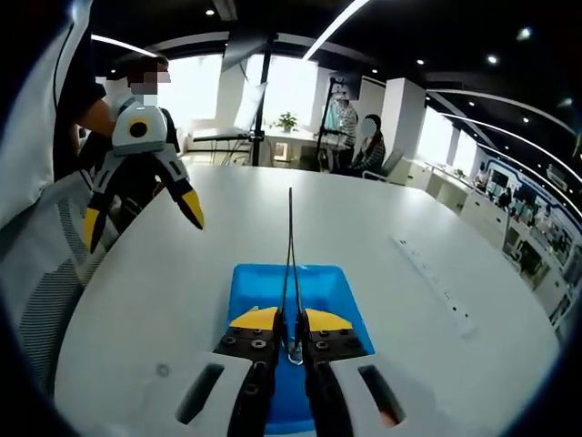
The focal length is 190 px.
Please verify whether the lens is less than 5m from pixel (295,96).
yes
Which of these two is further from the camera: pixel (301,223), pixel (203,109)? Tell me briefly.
Measured from the camera, the farther of pixel (301,223) and pixel (203,109) is pixel (203,109).
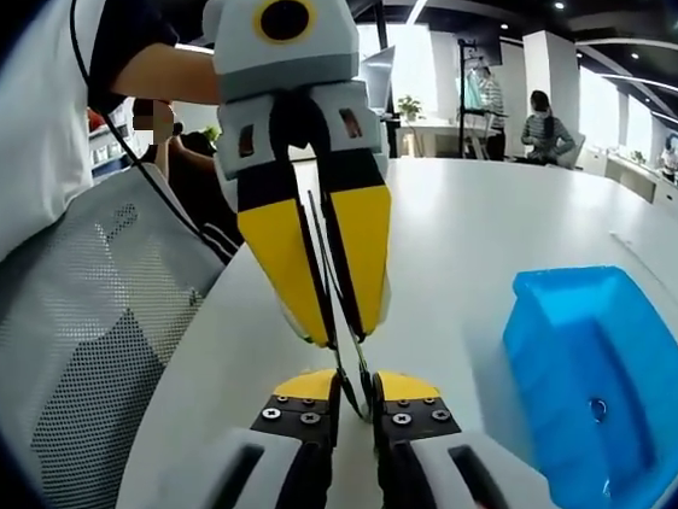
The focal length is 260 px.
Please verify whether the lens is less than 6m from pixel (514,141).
yes
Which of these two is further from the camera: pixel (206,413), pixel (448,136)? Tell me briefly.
Measured from the camera, the farther of pixel (206,413) and pixel (448,136) is pixel (448,136).
